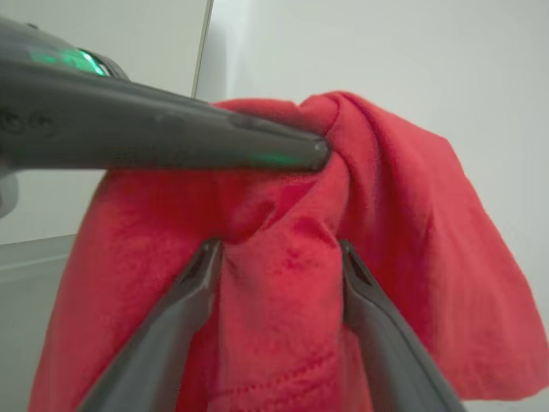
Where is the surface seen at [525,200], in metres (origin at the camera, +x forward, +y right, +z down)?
(0.432, 0.407, -0.010)

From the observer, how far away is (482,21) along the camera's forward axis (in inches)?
17.95

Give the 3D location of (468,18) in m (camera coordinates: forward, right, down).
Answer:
(0.471, 0.327, -0.318)

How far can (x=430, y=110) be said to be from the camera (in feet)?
1.731

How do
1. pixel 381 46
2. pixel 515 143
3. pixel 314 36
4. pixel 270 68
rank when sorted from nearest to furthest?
1. pixel 515 143
2. pixel 381 46
3. pixel 314 36
4. pixel 270 68

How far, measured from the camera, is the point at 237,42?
0.859m

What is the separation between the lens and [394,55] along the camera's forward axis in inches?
22.28

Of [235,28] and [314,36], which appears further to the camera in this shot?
[235,28]

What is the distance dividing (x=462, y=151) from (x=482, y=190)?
0.078m

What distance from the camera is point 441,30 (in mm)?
502

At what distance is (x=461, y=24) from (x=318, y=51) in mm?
312

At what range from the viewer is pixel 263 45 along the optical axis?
82.5 centimetres

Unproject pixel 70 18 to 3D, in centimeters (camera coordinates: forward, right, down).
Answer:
(50.7, -36.4, -33.4)

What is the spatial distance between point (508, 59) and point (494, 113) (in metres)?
0.081

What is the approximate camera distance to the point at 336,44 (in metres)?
0.658

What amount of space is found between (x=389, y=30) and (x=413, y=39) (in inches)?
2.18

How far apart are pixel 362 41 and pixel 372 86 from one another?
9.9 cm

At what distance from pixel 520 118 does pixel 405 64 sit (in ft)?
0.752

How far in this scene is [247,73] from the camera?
883 mm

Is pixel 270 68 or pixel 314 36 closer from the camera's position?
pixel 314 36

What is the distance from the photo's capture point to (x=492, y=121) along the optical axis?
45.9 cm

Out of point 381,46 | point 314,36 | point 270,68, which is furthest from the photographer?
point 270,68
